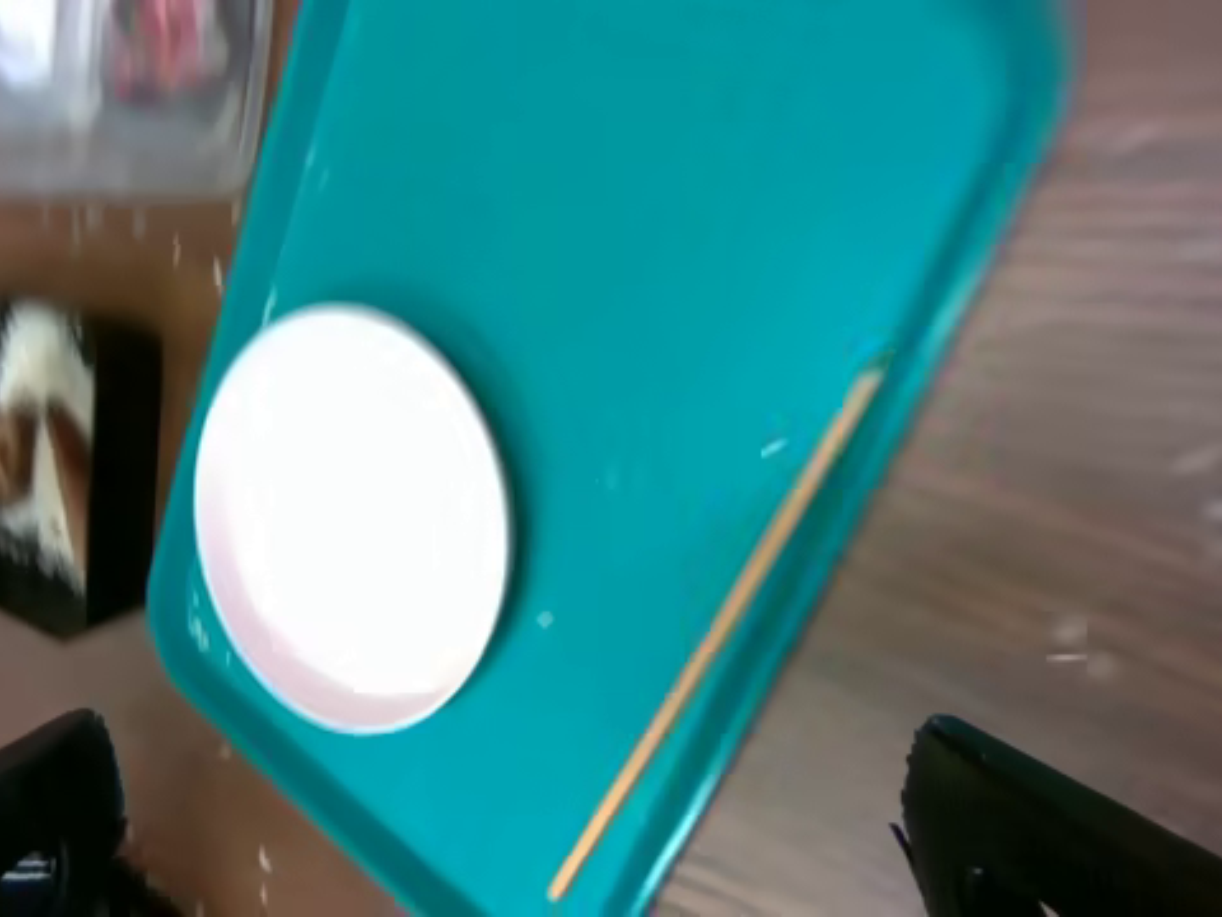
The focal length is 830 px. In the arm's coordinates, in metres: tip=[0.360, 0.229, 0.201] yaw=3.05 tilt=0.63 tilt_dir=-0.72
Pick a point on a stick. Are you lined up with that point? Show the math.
Stick: pixel (724, 625)
Where the gripper would land if lowered vertically: (829, 525)
Offset right in the image ≈ -0.035 m
Offset up in the image ≈ -0.039 m
Image right, in the arm's axes = (cos(yaw), sin(yaw)) = (cos(3.05), sin(3.05)) = (-0.996, 0.091)
Image up, in the arm's axes = (-sin(yaw), cos(yaw)) = (-0.091, -0.996)
Move = offset right × image right + offset up × image up = -0.035 × (-0.996, 0.091) + (-0.039) × (-0.091, -0.996) = (0.038, 0.036) m
Goal = tip + move = (0.360, 0.229) + (0.038, 0.036) = (0.398, 0.265) m
Distance to move = √(0.038² + 0.036²) = 0.052 m
Lined up (within 0.02 m)? 0.052 ≥ 0.02, so no
